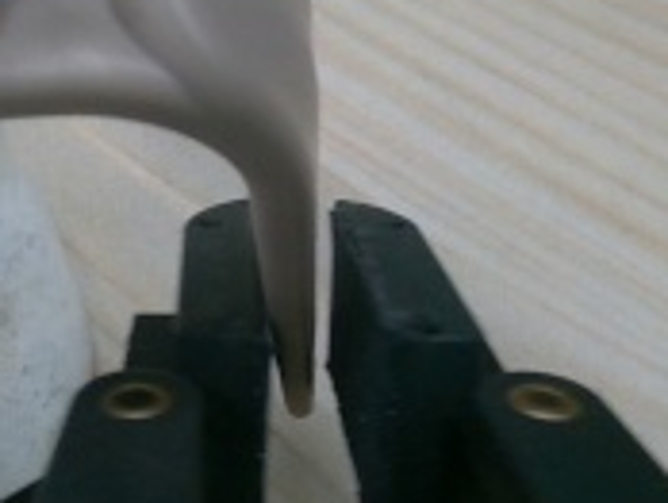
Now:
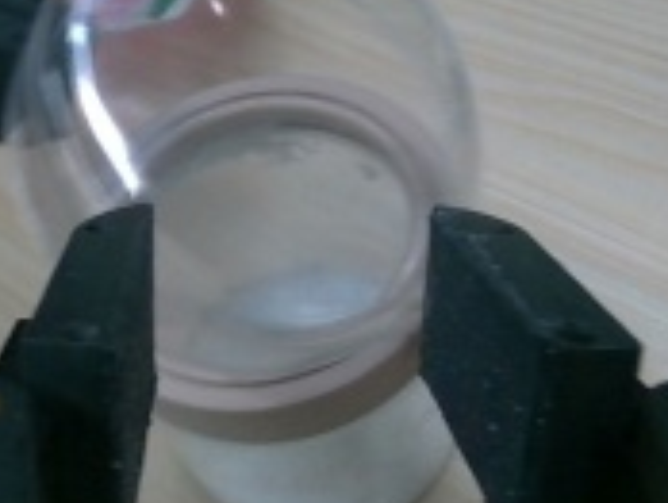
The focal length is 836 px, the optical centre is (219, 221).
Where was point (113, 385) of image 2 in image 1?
on the gripper
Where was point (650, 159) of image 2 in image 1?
hidden
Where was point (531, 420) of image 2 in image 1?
on the gripper
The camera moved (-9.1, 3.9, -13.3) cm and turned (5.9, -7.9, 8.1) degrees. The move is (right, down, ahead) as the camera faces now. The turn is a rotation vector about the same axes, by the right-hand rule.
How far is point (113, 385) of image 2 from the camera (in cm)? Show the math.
Same point in image 1: it moves with the camera, so can't triangulate
Depth by eye ≈ 7.2 cm
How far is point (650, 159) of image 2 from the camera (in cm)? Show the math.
Same point in image 1: hidden, so can't triangulate
Depth by eye ≈ 26.0 cm
